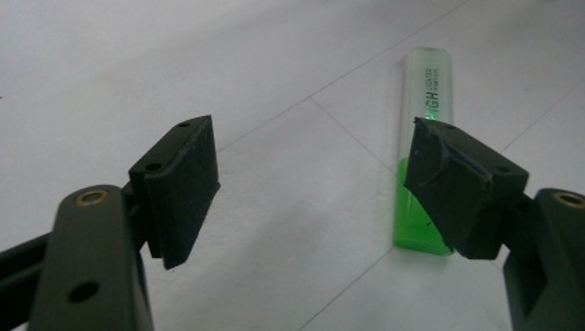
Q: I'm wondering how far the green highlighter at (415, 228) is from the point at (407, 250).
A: 1.2 cm.
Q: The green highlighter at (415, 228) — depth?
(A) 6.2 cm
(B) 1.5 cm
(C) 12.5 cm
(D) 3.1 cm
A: C
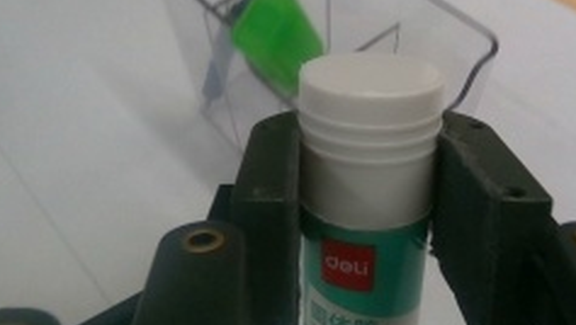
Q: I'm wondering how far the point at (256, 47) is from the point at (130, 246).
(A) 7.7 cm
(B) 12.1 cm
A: B
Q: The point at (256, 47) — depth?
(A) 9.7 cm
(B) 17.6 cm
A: B
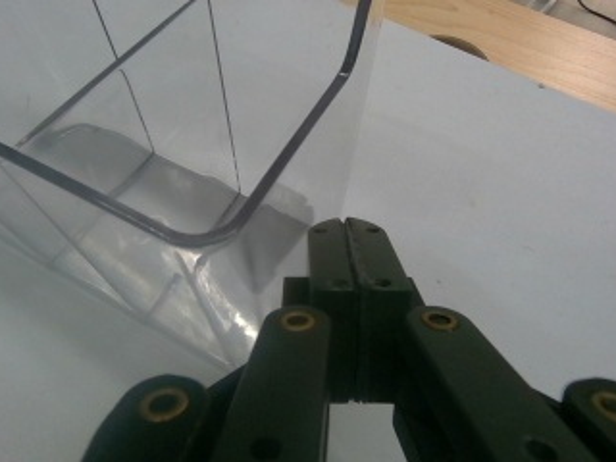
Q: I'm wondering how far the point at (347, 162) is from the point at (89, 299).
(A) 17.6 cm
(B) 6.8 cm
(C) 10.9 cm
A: C
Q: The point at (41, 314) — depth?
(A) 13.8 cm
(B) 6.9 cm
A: A
